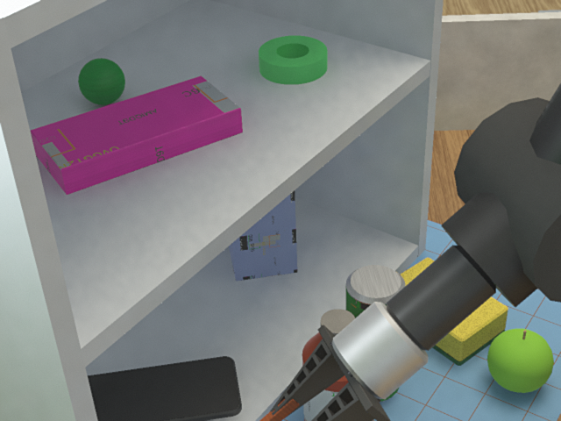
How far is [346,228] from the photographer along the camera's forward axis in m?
1.07

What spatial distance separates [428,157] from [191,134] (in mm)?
308

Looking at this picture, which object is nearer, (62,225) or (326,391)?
(62,225)

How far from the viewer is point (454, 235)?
2.005 ft

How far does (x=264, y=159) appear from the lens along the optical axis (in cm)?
77.3

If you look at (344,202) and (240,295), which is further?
(344,202)

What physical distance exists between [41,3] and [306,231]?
0.63m

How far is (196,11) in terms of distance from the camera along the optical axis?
1.02m

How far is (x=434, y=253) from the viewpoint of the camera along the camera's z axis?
3.469ft

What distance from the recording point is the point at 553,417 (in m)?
0.86

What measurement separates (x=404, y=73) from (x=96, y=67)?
29.1 centimetres

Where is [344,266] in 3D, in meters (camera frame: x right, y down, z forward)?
(0.071, 0.062, 1.018)

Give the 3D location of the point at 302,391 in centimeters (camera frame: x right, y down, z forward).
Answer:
(1.6, 13.0, 66.0)

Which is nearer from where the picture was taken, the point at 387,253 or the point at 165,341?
the point at 165,341

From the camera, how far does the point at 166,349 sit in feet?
3.03

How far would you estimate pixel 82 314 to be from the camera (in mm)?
626

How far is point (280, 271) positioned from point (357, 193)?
0.13 meters
